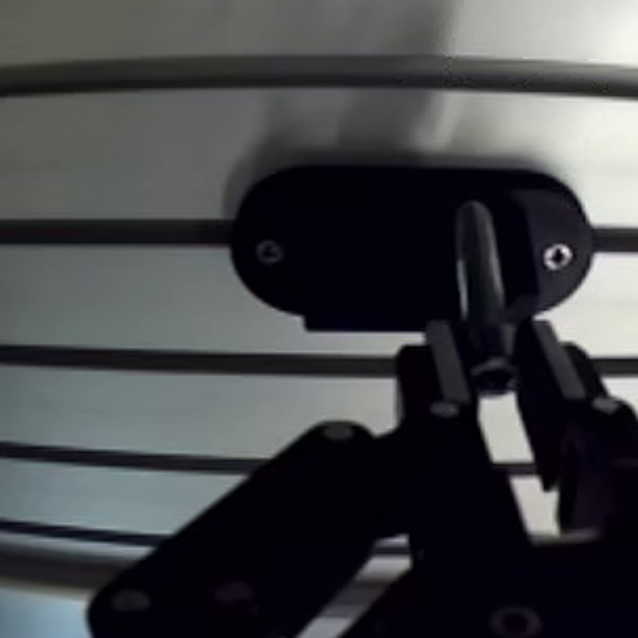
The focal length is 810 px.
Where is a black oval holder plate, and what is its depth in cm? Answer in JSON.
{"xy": [343, 227], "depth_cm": 21.6}
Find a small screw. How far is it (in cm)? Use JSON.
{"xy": [559, 254], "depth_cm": 22.7}
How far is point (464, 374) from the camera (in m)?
0.152
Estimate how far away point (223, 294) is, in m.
0.248
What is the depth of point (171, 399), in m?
0.274
